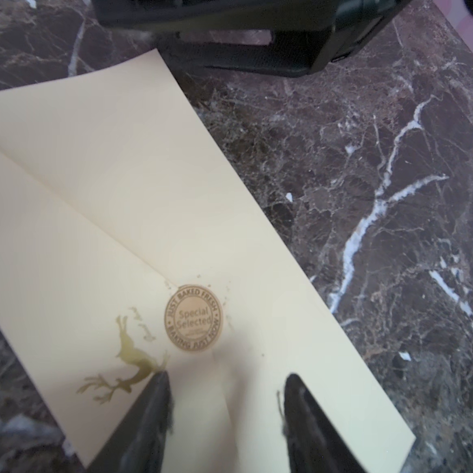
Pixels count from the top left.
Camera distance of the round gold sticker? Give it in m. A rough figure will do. 0.10
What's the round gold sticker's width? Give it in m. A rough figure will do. 0.02
